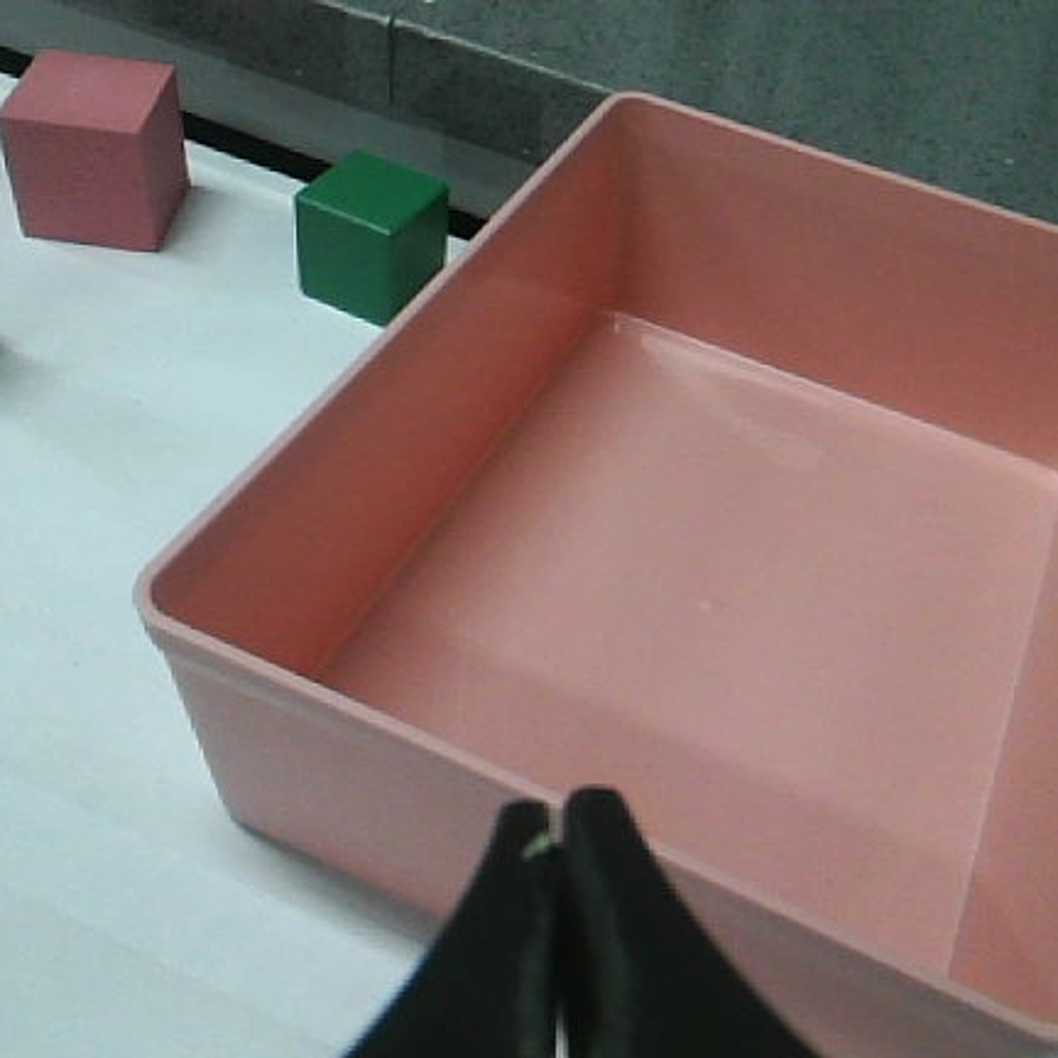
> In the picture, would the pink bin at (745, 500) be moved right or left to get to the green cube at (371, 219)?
Left
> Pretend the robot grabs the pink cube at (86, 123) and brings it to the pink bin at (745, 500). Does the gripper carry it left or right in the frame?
Right
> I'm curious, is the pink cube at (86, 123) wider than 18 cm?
Nope
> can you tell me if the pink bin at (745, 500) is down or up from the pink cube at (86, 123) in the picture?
Down
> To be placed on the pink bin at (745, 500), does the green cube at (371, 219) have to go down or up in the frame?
Down
